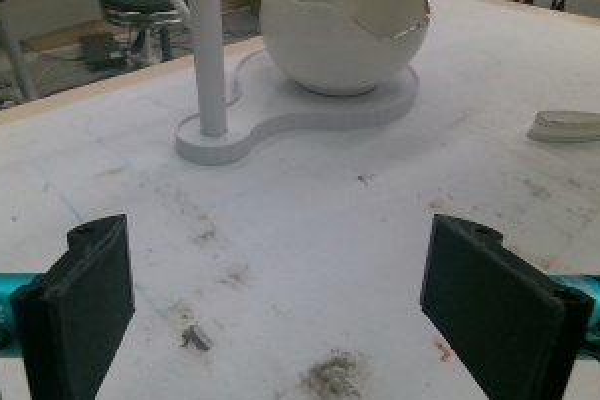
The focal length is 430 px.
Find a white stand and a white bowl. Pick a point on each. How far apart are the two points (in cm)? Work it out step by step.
White stand: pixel (272, 107), depth ≈ 35.8 cm
White bowl: pixel (343, 44), depth ≈ 31.6 cm
Offset across the image ≈ 6.0 cm
Depth offset = 35.8 - 31.6 = 4.2 cm
Distance = √(offset across the image² + depth offset²) = √(6.0² + 4.2²) = 7.3 cm
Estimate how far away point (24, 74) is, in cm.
165.6
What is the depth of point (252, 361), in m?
0.197
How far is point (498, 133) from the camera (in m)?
0.348
